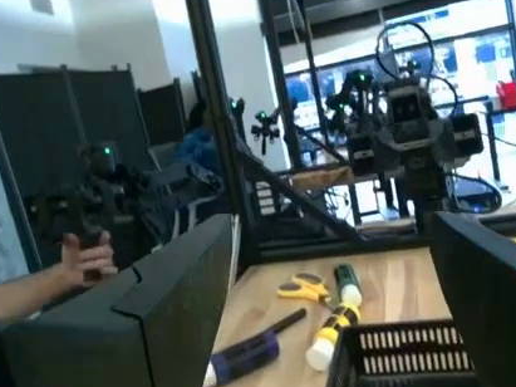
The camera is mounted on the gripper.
[request] Quick one: in the hand's frame, is the white cap at (322, 351) up or down from the tool line, and how far, in millimeters? Just the number. Positive means up.
[reply] -282
[request] Where does the black basket at (402, 357) sit, left or right, with respect to the gripper?
[reply] right
[request] In the gripper's frame of reference, is the black basket at (402, 357) up or down from the jaws' axis, and how much, in millimeters? Just the number. Count up as positive.
[reply] -264
[request] Ignoring left-right and up-down, how far ahead of the fingers along the tool axis is the black basket at (402, 357), in millimeters? Just the number.
[reply] 217
